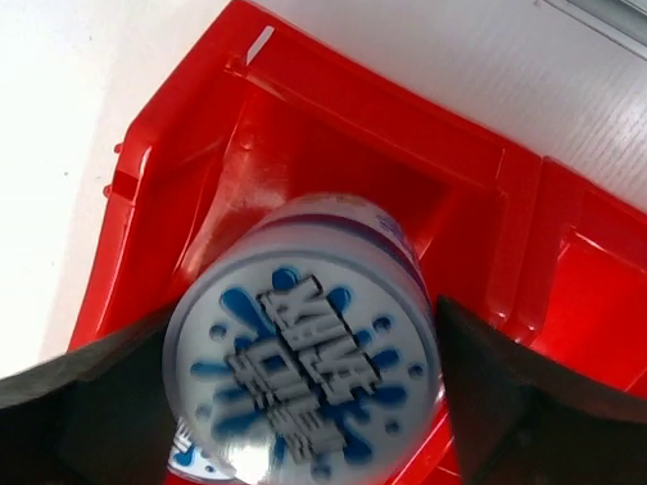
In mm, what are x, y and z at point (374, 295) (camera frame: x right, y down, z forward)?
(11, 11, 105)

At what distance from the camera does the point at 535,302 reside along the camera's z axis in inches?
5.86

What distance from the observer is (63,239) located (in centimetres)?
24.3

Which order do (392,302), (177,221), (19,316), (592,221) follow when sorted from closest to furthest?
(392,302) → (592,221) → (177,221) → (19,316)

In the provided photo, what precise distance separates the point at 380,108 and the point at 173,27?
96mm

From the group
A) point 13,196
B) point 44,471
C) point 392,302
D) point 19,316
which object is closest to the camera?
point 44,471

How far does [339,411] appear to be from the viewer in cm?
11.2

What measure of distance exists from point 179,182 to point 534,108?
139mm

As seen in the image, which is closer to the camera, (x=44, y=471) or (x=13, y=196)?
(x=44, y=471)

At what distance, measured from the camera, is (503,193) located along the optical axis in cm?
16.1

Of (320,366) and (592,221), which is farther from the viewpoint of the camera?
(592,221)

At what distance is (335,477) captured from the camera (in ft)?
0.385

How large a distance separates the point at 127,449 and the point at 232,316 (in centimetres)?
3.6

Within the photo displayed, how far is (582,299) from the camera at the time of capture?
0.221m

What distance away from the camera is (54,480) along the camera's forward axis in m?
0.080

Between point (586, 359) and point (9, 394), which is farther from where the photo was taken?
point (586, 359)

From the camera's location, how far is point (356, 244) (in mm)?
113

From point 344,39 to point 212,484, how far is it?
0.180 meters

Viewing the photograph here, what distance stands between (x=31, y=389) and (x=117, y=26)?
16.8cm

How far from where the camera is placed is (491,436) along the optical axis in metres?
0.103

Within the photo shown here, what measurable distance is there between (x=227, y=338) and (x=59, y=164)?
163mm

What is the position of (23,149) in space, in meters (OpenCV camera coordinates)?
(-0.135, -0.042, 0.228)

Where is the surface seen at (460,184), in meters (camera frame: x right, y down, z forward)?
(0.045, -0.019, 0.164)
